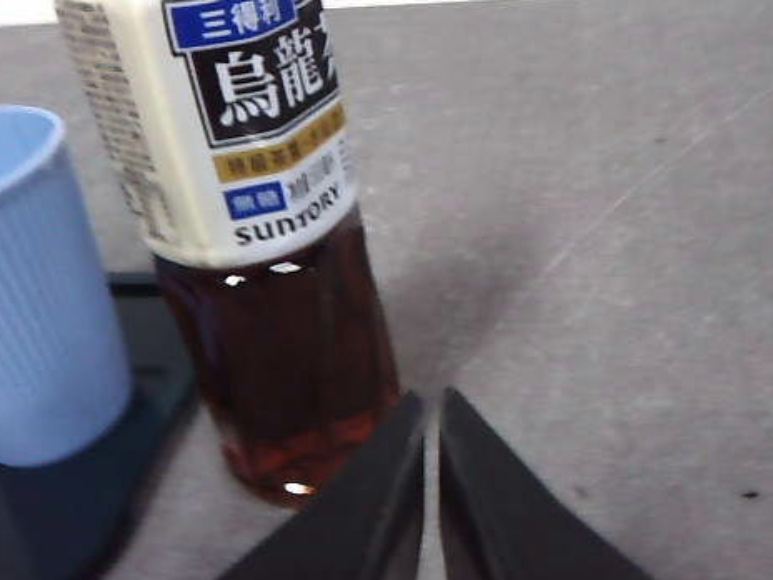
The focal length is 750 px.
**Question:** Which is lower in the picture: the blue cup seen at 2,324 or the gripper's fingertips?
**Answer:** the gripper's fingertips

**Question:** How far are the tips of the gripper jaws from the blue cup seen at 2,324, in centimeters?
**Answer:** 17.2 cm

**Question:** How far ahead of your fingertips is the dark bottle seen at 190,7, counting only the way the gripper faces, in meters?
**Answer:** 0.060 m

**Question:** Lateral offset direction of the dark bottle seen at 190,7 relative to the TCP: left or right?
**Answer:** left

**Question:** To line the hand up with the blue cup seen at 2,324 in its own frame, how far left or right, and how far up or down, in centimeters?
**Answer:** left 13.2 cm / down 3.8 cm

